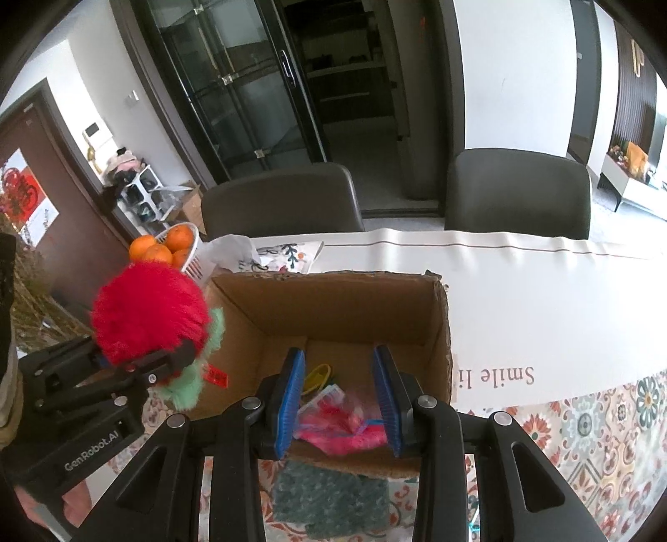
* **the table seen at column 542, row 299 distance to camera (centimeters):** 30
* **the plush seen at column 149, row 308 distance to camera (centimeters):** 11
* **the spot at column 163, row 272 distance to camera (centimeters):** 12
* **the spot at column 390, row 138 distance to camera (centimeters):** 219
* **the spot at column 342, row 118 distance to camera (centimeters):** 256
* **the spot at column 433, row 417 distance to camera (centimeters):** 7
